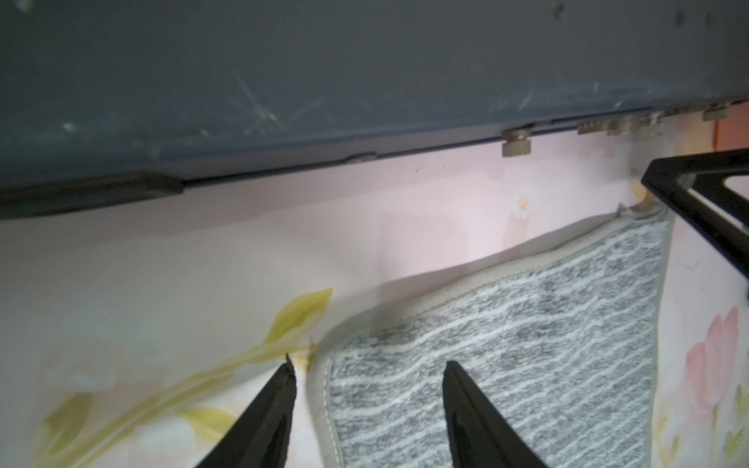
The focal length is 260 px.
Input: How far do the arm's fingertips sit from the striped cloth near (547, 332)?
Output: 4.7 in
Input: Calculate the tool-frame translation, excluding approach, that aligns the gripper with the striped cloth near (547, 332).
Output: 4.1 in right / 1.3 in down
